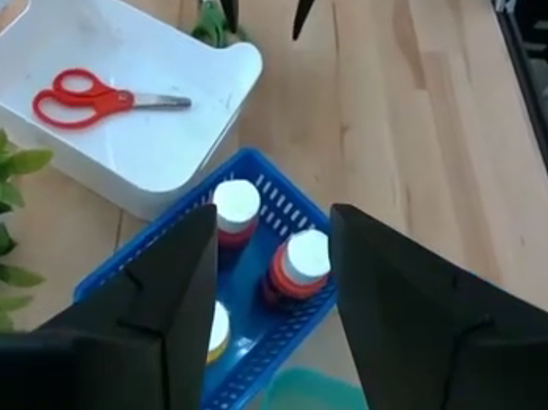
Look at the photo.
quick check: the white cap near (305,263) left or right of the tool tip
Format: JSON
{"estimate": "right"}
Are the gripper fingertips closer than 24 in to the small red-handled scissors? Format: JSON
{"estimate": true}
How far left or right of the fingertips is the white bin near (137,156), in inches? Format: JSON Positive means right.
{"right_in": -3}
How much space is there between your fingertips and the blue basket near (266,325), in inches? Format: JSON
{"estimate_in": 11}
8 in forward along the gripper axis — would that still leave it short of the white cap near (305,263)? Format: JSON
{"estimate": false}
How far above or below the gripper's pointing line does the white cap near (305,263) sit in the in-hand camera, in inches? Format: JSON Positive means down.
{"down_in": 4}
